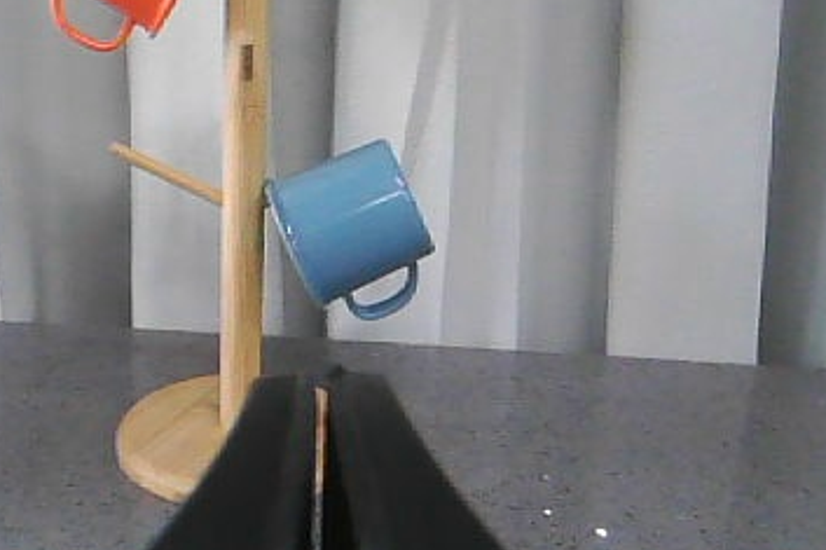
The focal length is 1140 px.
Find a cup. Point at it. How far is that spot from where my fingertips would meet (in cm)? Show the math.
Where the fingertips would meet: at (337, 492), depth: about 11.7 cm
Cup: at (347, 216), depth: about 56.3 cm
Forward = object depth - fingertip depth = 56.3 - 11.7 = 44.6 cm
Right of the fingertips: about 0.7 cm
Down from the fingertips: about -1.4 cm
Straight-line distance = sqrt(forward^2 + right^2 + down^2) = sqrt(44.6^2 + 0.7^2 + (-1.4)^2) = 44.6 cm
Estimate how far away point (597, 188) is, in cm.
73.9
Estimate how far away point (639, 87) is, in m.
0.699
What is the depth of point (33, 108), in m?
0.755
